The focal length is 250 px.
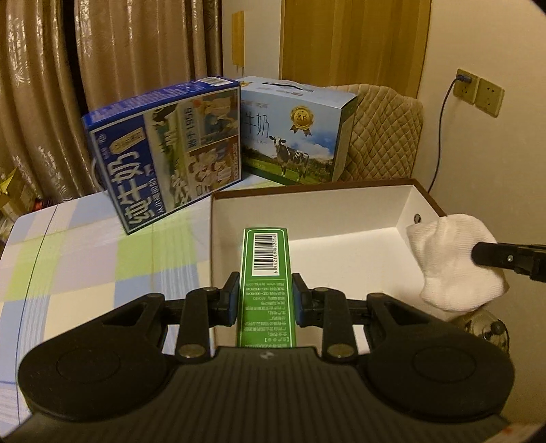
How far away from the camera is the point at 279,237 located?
0.534ft

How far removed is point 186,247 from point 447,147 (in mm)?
801

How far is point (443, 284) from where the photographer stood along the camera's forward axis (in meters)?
0.170

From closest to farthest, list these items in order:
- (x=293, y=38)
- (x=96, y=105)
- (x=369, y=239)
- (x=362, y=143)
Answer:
(x=369, y=239)
(x=293, y=38)
(x=362, y=143)
(x=96, y=105)

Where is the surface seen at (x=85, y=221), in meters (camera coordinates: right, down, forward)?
(-0.400, 0.012, 0.457)

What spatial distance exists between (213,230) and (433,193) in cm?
78.7

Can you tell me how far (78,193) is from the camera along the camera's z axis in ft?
4.297

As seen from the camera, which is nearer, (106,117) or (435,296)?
(435,296)

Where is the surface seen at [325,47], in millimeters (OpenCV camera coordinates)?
(142, -416, 514)

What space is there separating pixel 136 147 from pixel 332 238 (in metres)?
0.370

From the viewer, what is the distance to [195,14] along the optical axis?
0.902 meters

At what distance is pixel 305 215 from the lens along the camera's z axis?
1.322 ft

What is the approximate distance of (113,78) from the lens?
1.034 metres

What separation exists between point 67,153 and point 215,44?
1.038 meters

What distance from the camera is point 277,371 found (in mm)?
53

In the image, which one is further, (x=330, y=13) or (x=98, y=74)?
(x=98, y=74)

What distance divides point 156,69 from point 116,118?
1.096 meters

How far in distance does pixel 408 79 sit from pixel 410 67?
0.044 m

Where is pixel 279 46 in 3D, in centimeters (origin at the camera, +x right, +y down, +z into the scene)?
(3.0, -39.7, 49.9)

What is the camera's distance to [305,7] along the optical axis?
43.2 centimetres

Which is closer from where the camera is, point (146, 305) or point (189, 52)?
point (146, 305)

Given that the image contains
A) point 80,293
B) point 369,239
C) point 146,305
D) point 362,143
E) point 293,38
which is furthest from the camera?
point 362,143

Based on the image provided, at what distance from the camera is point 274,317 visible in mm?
119
